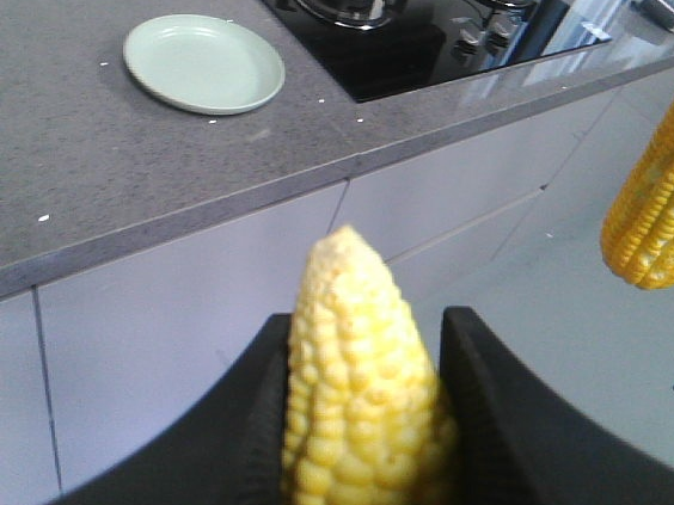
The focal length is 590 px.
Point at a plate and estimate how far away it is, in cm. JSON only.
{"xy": [203, 65], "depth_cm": 77.9}
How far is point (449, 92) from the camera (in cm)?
92.9
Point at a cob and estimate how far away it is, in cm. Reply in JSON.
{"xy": [371, 432], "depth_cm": 8.1}
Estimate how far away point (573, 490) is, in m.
0.062
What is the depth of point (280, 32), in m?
0.900
